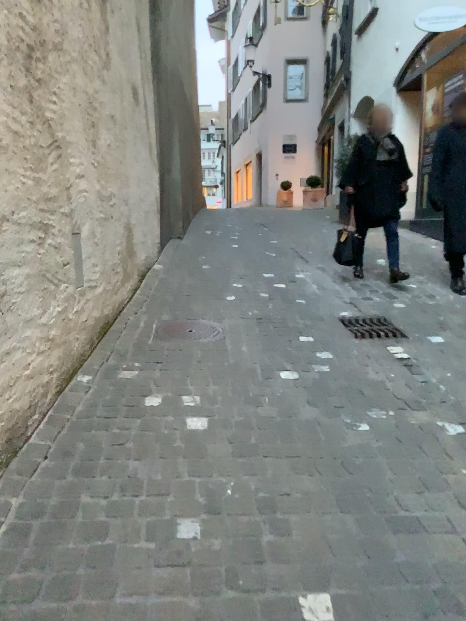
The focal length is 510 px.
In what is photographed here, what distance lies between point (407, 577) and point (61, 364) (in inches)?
67.4

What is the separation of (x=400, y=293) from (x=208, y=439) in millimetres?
2972

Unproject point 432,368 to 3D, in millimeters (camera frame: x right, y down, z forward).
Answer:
(1157, 377, 2977)

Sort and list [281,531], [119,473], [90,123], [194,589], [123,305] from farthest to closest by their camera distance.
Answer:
[123,305] > [90,123] > [119,473] > [281,531] > [194,589]

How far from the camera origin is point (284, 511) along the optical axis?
5.66 feet

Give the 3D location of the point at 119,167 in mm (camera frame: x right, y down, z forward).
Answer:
(-853, -1028, 3879)

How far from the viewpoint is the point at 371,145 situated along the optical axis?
4.84m

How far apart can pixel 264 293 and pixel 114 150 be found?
1712mm

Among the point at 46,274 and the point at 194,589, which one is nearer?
the point at 194,589

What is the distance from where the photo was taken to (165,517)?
1.68 m

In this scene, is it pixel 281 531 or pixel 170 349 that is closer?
pixel 281 531

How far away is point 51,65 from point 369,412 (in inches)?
87.1

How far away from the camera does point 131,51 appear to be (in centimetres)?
470

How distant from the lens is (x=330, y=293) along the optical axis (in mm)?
4559

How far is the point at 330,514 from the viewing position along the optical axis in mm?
1723

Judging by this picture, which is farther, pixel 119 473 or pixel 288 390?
pixel 288 390

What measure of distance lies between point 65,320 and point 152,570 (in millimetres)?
1394

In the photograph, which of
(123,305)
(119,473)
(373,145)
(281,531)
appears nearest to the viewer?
(281,531)

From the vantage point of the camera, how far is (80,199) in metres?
2.82

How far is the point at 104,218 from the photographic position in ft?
11.0

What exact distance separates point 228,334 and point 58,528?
1.97 metres

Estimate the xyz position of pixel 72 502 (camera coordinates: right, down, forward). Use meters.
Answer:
(-0.54, 0.67, 1.73)

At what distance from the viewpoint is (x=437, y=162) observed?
4535 mm
